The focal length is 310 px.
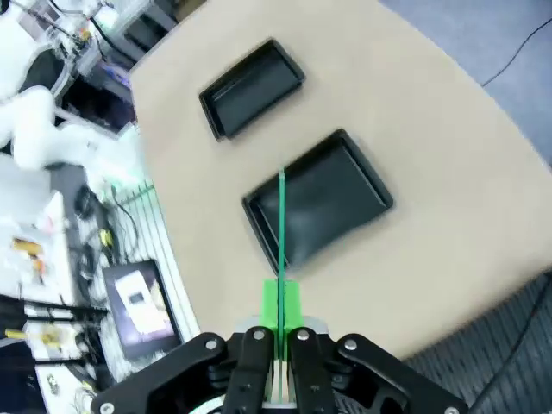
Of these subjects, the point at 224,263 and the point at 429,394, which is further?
the point at 224,263

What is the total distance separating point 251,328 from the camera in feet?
0.362

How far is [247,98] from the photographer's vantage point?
21.75 inches

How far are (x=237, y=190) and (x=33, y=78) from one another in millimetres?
1758

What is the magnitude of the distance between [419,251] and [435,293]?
0.059 metres

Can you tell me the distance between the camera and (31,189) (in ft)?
6.570

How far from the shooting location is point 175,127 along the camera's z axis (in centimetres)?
63.4

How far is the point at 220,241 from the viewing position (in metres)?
0.515

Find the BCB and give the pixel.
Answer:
[282, 224]

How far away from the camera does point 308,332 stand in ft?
0.352

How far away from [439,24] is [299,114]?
141.2 centimetres

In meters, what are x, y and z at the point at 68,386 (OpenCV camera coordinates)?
(-0.765, 0.632, 0.832)

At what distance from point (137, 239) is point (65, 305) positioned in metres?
0.284

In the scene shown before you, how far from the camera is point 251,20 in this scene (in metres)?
0.608

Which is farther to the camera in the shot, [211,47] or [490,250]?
[211,47]

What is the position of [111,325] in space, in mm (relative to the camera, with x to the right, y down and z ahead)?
(-499, 333, 810)

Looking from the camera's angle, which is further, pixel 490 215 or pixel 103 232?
pixel 103 232

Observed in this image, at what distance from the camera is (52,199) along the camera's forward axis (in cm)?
108.1
